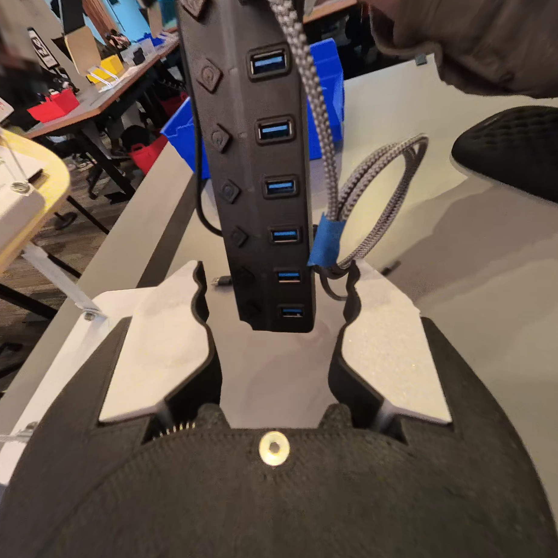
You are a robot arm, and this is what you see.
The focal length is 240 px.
depth of pixel <469, 72>: 9.0 inches.
foreground pick, pixel <269, 146> vs pixel <433, 340>: Pixel <433, 340>.
viewer distance to pixel <493, 272>: 9.2 inches.
larger camera distance pixel <438, 365> or pixel <55, 198>: Pixel <55, 198>.
viewer distance to pixel <287, 38>: 3.1 inches.
3D distance between pixel <438, 365> and pixel <55, 198>: 12.4 inches.
